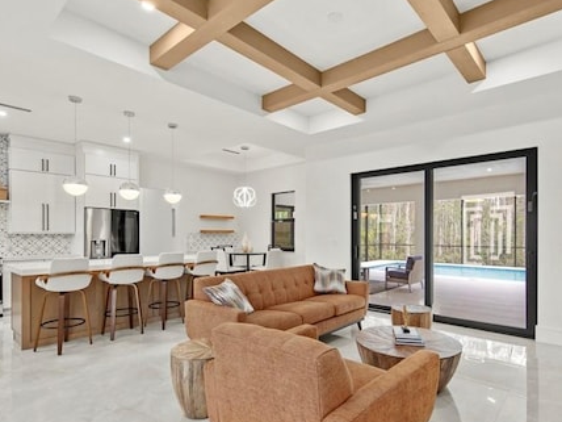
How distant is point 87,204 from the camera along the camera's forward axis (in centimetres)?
619

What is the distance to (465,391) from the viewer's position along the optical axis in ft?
8.52

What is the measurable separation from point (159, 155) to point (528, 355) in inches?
271

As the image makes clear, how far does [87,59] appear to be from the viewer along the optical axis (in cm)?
328

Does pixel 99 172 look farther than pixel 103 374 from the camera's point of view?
Yes

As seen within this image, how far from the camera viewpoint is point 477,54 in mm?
3325

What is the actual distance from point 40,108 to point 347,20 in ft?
13.1

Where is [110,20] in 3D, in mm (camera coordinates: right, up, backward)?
(-1430, 1603, -3173)

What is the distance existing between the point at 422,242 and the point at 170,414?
4.19 metres

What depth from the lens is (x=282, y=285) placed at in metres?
4.16

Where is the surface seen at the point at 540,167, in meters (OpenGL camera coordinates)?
(3.21, 0.53, -4.02)

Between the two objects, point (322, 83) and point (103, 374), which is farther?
point (322, 83)

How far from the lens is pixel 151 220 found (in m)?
6.85

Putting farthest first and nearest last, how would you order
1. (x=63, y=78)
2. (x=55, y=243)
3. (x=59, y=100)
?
(x=55, y=243) → (x=59, y=100) → (x=63, y=78)

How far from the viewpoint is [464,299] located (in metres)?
5.42

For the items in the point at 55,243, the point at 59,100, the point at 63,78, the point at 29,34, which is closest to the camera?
the point at 29,34

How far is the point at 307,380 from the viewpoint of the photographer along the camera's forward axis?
1206 millimetres

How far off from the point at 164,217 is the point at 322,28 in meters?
5.08

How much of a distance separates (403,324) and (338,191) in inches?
121

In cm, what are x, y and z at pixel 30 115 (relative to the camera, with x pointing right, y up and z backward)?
(-332, 125, -497)

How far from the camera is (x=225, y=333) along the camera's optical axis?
151cm

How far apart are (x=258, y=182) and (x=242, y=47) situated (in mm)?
5489

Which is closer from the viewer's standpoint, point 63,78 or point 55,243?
point 63,78
